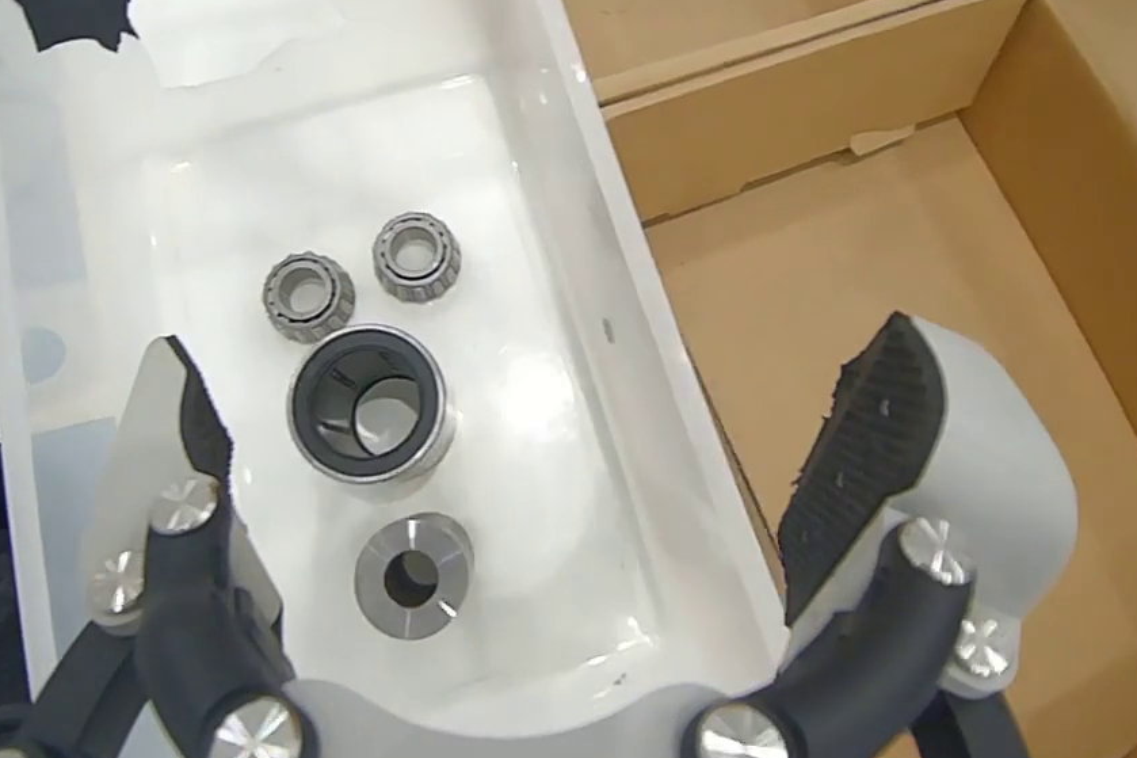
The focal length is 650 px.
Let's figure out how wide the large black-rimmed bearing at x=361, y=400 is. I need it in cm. Roughly 5.1 cm
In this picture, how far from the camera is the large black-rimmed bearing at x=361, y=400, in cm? Roughly 24.9 cm
